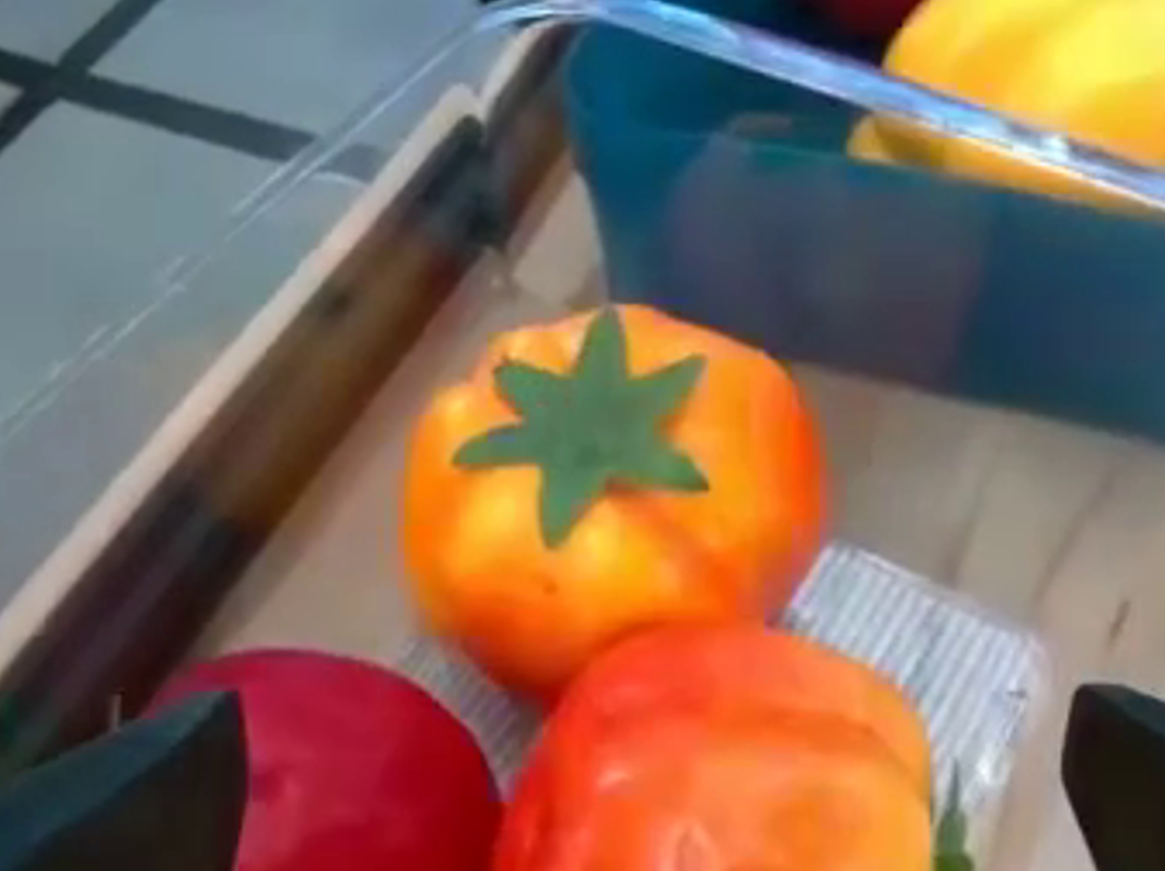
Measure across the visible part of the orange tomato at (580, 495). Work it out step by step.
True size ≈ 7.7 cm
Edges: (406, 556), (808, 417)
Apparent size = sqrt((808 - 406)^2 + (556 - 417)^2) = 425 px
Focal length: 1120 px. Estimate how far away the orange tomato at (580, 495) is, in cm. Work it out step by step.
Depth = focal length * true size / apparent size = 1120 * 7.7 / 425 = 20.3 cm
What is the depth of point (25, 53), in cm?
183.0
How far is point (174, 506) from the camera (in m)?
0.25
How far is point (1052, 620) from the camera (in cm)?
23.5
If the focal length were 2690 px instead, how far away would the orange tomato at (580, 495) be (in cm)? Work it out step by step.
Depth = focal length * true size / apparent size = 2690 * 7.7 / 425 = 48.7 cm
